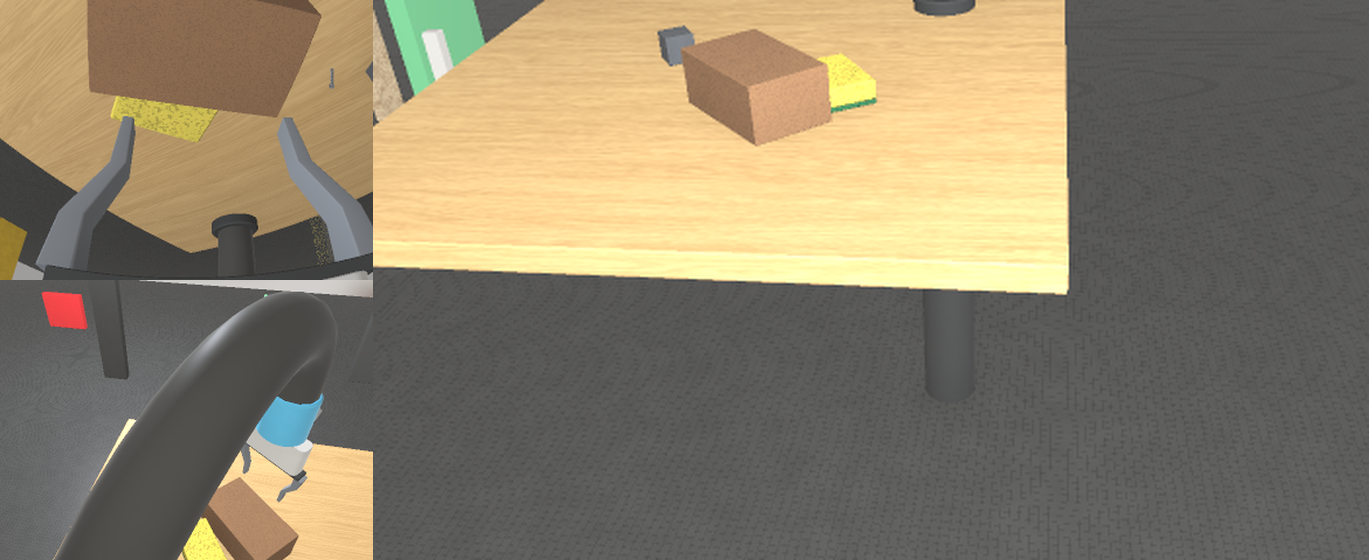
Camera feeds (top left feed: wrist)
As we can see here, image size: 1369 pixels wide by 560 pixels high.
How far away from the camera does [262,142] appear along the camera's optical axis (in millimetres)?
382

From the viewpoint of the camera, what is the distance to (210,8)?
17.7cm

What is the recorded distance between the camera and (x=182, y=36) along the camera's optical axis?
19.4cm

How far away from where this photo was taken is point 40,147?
0.407 metres

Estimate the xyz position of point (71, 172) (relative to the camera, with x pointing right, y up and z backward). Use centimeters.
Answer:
(-18.3, -5.7, -44.9)

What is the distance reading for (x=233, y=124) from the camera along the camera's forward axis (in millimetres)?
357

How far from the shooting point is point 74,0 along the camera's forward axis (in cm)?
23.7

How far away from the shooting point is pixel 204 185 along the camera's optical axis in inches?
18.09

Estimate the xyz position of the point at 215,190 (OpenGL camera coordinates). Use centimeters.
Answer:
(4.8, -8.2, -47.1)

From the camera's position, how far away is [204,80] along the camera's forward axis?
0.730 ft

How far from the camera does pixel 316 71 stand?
0.295 meters
